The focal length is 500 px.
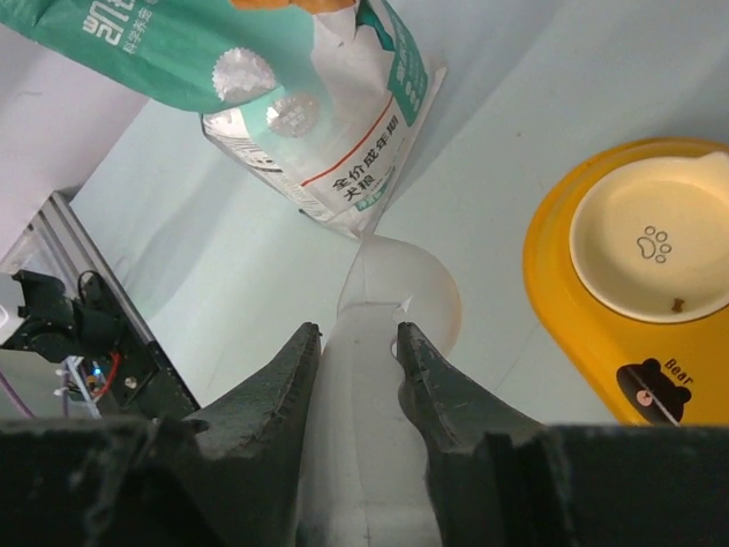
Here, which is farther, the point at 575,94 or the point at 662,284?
the point at 575,94

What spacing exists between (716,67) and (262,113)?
39.7 cm

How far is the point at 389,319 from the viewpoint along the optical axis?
15.0 cm

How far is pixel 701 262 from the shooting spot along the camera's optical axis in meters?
0.374

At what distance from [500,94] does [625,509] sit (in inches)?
21.24

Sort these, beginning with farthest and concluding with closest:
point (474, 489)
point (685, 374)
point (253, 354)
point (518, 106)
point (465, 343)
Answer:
point (253, 354), point (518, 106), point (465, 343), point (685, 374), point (474, 489)

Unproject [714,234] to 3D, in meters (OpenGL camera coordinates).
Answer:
(0.265, 0.029, -0.374)

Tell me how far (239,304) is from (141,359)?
0.517 feet

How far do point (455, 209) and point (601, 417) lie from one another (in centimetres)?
23.2

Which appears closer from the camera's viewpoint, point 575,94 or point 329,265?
point 575,94

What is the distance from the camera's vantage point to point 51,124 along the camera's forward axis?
745mm

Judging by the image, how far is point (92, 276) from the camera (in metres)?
0.698

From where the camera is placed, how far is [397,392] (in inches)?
4.27

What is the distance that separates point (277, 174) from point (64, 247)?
508mm

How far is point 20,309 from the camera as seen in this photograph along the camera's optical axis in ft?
1.700

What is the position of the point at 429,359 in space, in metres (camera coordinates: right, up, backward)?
(0.014, -0.019, -0.111)

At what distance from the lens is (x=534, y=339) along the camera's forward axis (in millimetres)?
442

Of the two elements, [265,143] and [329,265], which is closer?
[265,143]

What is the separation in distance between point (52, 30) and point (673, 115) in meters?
0.480

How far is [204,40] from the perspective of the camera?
1.039 ft

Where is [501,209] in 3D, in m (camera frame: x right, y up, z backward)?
(0.133, 0.062, -0.485)

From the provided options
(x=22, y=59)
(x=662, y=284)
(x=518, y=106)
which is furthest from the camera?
(x=22, y=59)

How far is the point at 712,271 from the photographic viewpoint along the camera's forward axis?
1.212 ft
